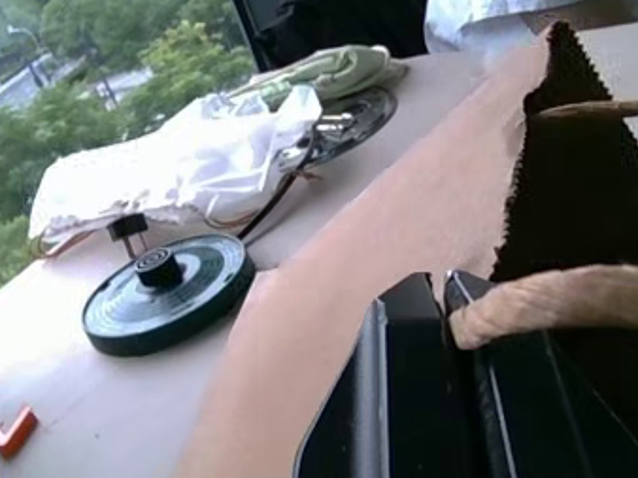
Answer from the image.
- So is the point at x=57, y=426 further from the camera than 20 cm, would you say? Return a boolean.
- true
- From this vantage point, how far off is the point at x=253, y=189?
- 57.0 cm
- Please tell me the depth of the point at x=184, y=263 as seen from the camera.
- 51.5 cm
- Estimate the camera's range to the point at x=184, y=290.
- 48.5 cm
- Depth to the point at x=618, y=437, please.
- 6.2 cm
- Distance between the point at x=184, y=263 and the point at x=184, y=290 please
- 3.4 cm
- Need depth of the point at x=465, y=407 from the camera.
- 6.7 cm
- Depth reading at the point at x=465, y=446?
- 6.2 cm
